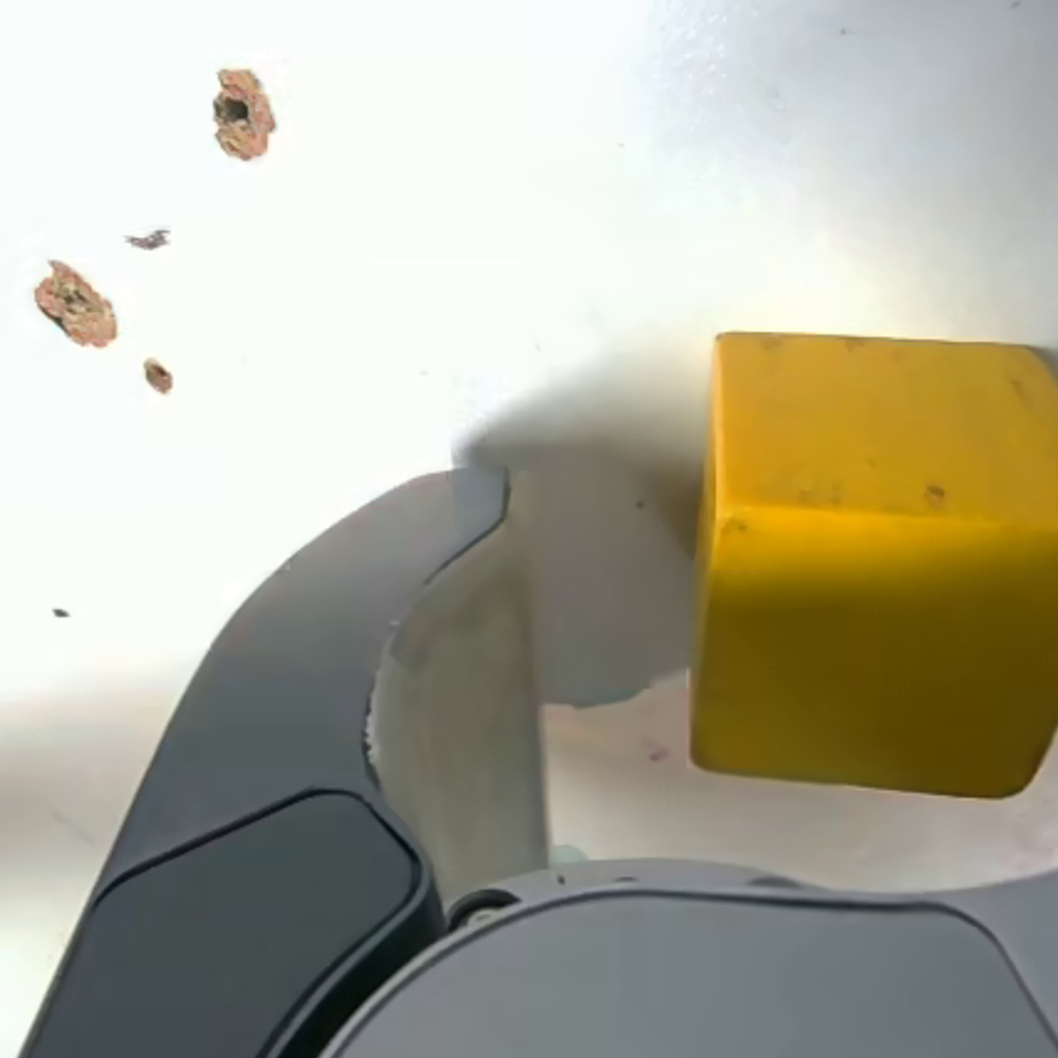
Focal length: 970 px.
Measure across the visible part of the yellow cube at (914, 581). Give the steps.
True size ≈ 5.4 cm
Endpoints: (898, 790), (934, 342)
Size in pixels = √((934 − 898)² + (790 − 342)²) = 449 px
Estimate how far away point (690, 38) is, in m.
0.104
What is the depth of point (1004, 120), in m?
0.104
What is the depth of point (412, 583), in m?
0.094
